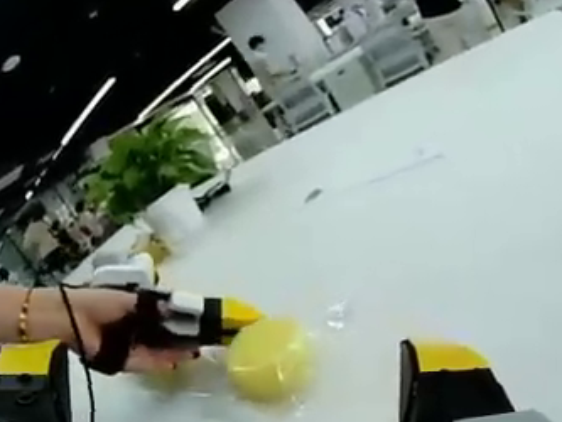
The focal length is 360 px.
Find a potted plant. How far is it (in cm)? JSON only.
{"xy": [151, 169], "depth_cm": 89.3}
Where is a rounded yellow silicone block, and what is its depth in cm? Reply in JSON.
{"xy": [270, 355], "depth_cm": 26.7}
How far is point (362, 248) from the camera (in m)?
0.395
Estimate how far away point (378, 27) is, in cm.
285.5
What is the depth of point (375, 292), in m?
0.312
